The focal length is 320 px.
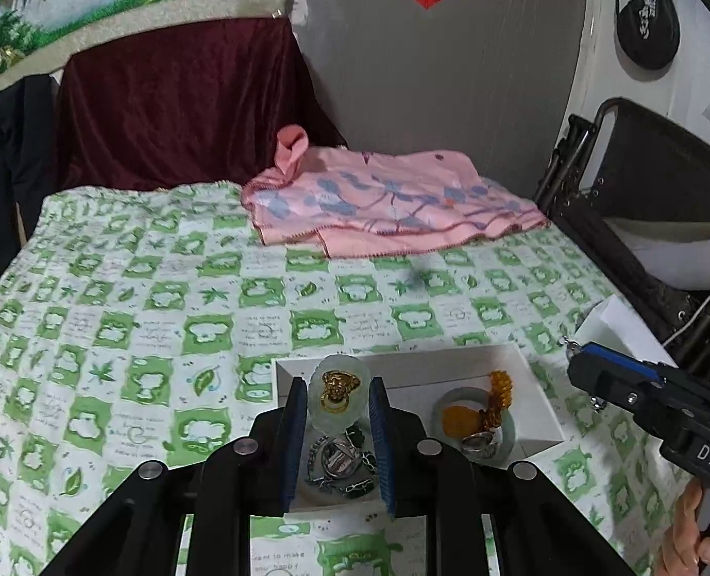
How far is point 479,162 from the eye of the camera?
2.516 feet

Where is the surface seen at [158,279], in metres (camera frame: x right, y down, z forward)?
(-0.203, -0.012, 0.284)

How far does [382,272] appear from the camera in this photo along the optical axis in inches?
13.57

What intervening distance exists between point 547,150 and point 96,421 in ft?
3.614

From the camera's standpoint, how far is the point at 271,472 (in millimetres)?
68

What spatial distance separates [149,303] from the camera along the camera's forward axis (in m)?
0.257

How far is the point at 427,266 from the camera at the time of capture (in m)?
0.367

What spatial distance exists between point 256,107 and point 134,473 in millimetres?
491

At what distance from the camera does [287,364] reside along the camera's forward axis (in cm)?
19.0

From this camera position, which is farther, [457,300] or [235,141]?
[235,141]

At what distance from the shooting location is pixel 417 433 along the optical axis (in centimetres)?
8.6

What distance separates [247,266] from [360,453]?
22.0 cm

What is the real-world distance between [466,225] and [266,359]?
1.066ft

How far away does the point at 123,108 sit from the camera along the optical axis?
34.8 centimetres

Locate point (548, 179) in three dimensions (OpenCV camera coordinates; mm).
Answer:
(524, -299, 703)

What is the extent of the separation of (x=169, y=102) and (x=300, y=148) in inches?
9.14

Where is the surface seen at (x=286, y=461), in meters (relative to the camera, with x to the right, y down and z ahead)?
(-0.017, 0.045, 0.072)

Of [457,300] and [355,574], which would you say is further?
[457,300]

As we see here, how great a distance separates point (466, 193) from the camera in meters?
0.527

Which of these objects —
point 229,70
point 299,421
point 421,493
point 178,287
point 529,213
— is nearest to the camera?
point 421,493

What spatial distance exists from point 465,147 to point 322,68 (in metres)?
0.408

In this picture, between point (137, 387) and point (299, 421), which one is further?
point (137, 387)

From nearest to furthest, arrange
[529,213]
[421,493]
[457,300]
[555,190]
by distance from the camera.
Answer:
[421,493]
[457,300]
[529,213]
[555,190]
